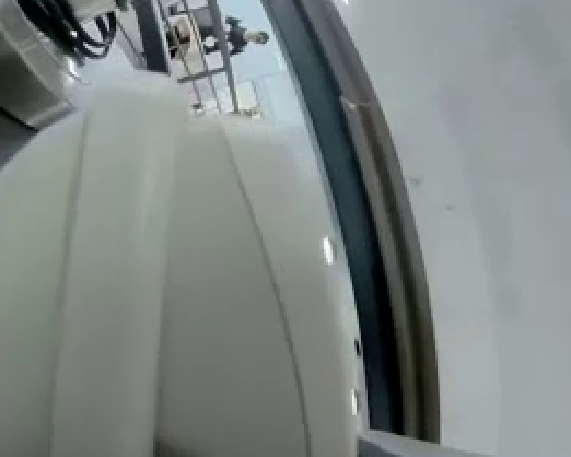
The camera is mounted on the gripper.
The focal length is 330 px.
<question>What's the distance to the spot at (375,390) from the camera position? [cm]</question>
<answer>34.1 centimetres</answer>
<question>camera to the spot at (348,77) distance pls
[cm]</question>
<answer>38.6 centimetres</answer>
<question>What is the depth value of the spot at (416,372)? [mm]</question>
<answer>338 millimetres</answer>
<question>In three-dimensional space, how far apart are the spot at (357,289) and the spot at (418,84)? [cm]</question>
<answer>444.4 centimetres</answer>
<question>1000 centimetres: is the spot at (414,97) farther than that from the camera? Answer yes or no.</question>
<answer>no</answer>
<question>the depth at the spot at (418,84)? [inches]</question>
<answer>161.9 inches</answer>
